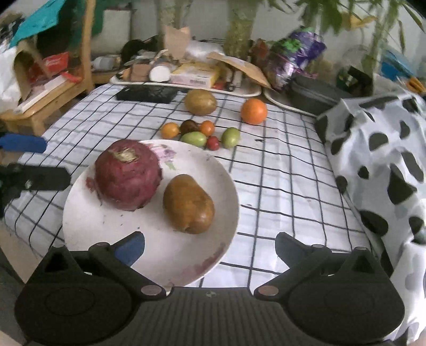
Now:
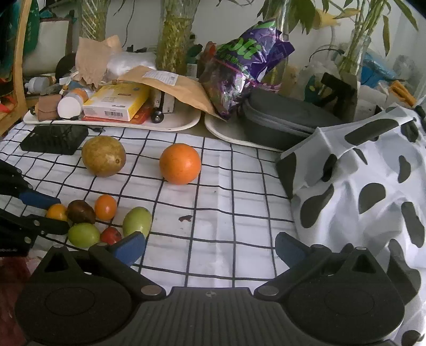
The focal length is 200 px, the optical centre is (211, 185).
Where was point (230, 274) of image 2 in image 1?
[288, 171]
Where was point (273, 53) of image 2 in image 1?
[311, 50]
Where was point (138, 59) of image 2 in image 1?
[210, 46]
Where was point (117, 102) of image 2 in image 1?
[199, 74]
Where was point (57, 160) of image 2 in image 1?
[156, 106]
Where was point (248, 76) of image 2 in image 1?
[295, 65]
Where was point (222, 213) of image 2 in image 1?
[281, 141]
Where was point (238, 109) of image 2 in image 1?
[287, 89]
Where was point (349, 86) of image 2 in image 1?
[368, 76]
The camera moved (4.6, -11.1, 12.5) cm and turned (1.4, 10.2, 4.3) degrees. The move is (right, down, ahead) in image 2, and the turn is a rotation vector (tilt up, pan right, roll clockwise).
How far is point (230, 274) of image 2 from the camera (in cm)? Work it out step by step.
Match in image 1: (288, 171)
Lens distortion: too large to triangulate
Depth ≈ 18.6 cm
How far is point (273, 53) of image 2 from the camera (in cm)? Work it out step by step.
Match in image 1: (311, 50)
Lens distortion: too large to triangulate
Depth ≈ 30.0 cm
